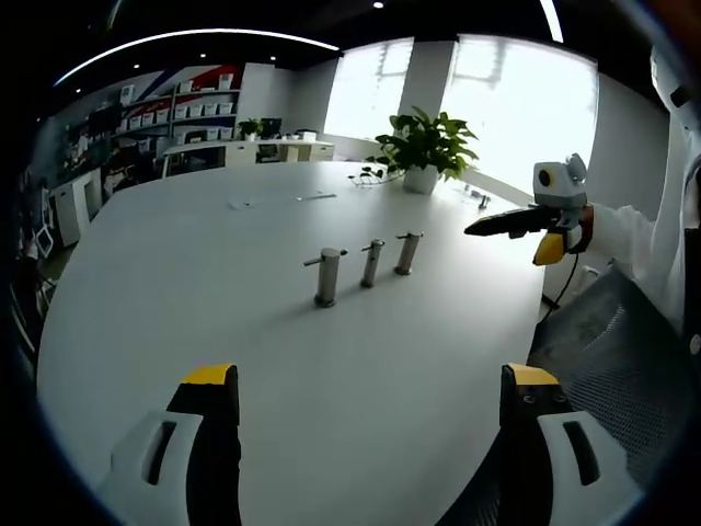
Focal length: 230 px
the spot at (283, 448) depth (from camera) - 12 centimetres
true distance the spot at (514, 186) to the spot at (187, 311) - 256 centimetres
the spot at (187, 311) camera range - 19 centimetres
